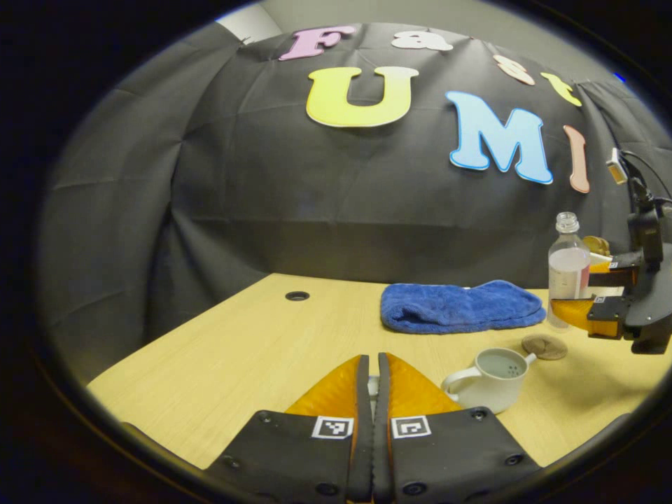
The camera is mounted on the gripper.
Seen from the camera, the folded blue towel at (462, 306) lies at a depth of 37.6 cm.
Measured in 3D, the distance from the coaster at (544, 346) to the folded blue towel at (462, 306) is 19.7 cm.
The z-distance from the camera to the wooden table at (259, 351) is 29.3 cm.
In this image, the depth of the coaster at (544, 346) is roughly 22.1 cm.
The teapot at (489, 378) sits 14.0 cm from the camera.
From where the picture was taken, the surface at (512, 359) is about 15.9 cm away.
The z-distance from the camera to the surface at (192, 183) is 60.7 cm.
